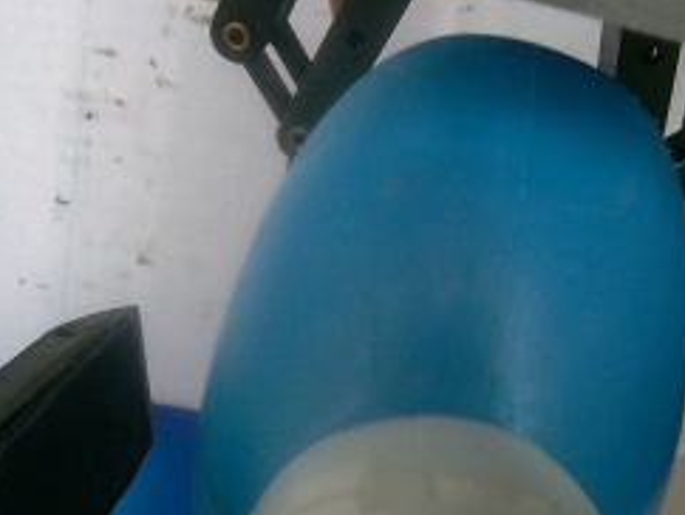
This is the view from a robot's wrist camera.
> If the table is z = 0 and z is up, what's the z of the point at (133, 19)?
Roughly 0.0 inches.
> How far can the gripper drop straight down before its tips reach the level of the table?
Roughly 8.3 inches.
